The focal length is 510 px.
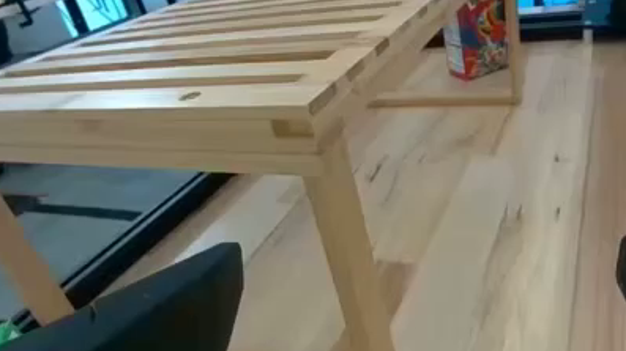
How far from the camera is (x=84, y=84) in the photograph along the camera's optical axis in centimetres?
25.8

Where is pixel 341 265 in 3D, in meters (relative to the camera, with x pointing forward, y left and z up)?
(0.202, -0.012, -0.036)

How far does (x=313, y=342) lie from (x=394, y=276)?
0.236 feet

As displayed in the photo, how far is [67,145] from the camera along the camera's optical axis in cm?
23.6

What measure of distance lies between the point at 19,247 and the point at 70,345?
0.999 feet

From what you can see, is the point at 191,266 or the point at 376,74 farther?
the point at 376,74

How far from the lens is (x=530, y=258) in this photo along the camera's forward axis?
1.044 ft

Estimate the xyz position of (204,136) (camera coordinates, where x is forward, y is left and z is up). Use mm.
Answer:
(194, 39, 14)

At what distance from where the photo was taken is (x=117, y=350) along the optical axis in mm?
70

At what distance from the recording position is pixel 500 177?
0.41 meters

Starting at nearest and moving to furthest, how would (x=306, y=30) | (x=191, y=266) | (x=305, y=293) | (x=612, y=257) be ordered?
(x=191, y=266) → (x=306, y=30) → (x=612, y=257) → (x=305, y=293)

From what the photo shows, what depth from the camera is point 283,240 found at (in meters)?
0.43

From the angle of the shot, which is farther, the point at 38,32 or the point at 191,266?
the point at 38,32

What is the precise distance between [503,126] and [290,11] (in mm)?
276

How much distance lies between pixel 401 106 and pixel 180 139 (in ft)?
1.45

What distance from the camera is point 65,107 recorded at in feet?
0.74

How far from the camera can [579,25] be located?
0.64 metres

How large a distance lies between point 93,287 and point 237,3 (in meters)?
0.24

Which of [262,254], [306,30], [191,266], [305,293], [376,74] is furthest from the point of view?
[262,254]

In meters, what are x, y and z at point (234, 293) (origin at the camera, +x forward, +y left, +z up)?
(0.107, 0.016, -0.024)

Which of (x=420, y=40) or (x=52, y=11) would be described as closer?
(x=420, y=40)

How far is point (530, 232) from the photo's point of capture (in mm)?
341
